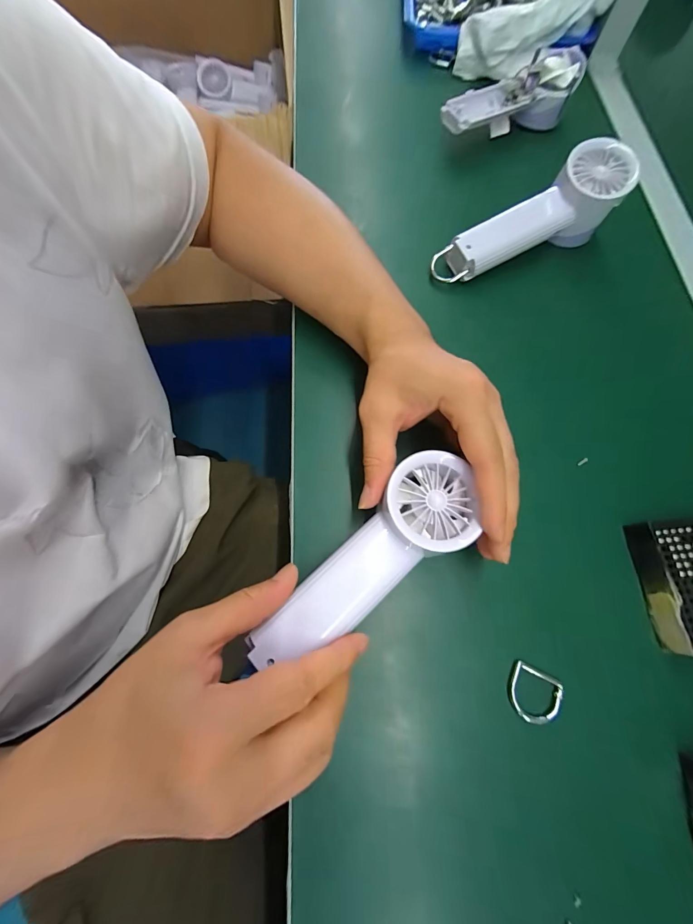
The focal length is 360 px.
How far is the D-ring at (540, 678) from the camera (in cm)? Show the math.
Endpoints: (507, 682), (560, 710)
Actual span ~ 3.9 cm
Span in pixels = sqrt((560 - 507)**2 + (710 - 682)**2) = 60 px
Depth = focal length * actual span / span in pixels = 360 * 3.9 / 60 = 23.4 cm
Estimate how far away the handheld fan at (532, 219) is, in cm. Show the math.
Endpoints: (447, 284), (629, 147)
Actual span ~ 21.1 cm
Span in pixels = sqrt((629 - 447)**2 + (284 - 147)**2) = 228 px
Depth = focal length * actual span / span in pixels = 360 * 21.1 / 228 = 33.3 cm
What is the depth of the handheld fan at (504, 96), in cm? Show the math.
Endpoints: (447, 130), (585, 56)
Actual span ~ 17.8 cm
Span in pixels = sqrt((585 - 447)**2 + (130 - 56)**2) = 157 px
Depth = focal length * actual span / span in pixels = 360 * 17.8 / 157 = 40.8 cm
